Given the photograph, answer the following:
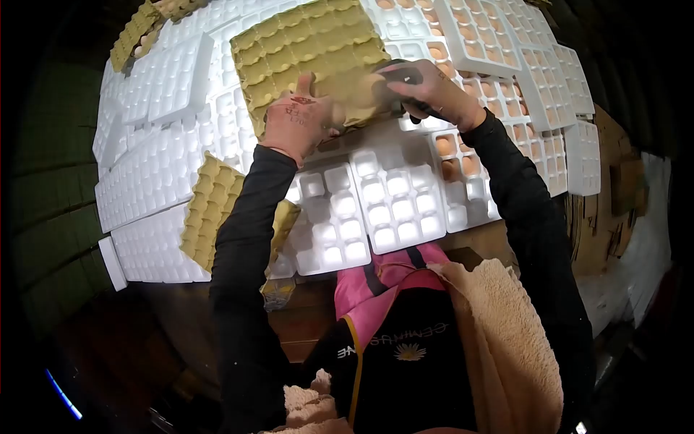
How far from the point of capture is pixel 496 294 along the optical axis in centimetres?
19.3

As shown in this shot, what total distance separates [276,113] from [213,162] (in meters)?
0.30

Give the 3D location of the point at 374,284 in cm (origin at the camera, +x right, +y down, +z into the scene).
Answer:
(5.7, 16.0, 46.0)

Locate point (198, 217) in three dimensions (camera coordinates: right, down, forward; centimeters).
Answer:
(-38.4, 1.7, 47.7)

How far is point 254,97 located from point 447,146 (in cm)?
44.4

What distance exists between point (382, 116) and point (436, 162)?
0.540ft

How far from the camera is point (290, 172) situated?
0.860 ft

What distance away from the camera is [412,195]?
1.596ft

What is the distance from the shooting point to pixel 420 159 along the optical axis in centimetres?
46.8

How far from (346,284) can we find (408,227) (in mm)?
220

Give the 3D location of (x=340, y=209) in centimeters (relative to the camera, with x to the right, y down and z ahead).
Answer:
(-1.9, -0.4, 56.7)

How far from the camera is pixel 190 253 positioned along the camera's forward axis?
0.50 meters

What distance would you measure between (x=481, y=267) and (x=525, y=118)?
0.50 meters

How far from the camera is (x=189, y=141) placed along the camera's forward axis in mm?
479

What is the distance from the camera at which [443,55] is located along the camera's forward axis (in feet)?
1.43

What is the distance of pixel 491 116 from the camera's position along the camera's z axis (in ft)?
0.70

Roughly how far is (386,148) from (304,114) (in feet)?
0.83

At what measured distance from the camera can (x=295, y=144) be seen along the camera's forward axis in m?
0.26
